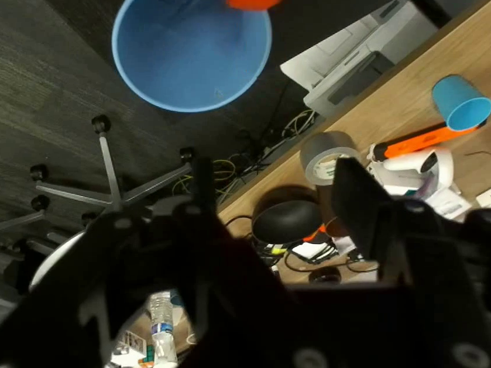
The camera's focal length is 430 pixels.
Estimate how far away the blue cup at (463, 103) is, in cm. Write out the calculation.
Real size ~ 10.3 cm
Edges: (448, 76), (476, 126)
Size in the image = sqrt((476 - 448)**2 + (126 - 76)**2) = 57 px
Distance from the camera = focal length * real size / size in the image = 430 * 10.3 / 57 = 77.7 cm
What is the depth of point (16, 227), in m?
2.02
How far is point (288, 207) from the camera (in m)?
0.98
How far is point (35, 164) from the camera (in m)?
1.79
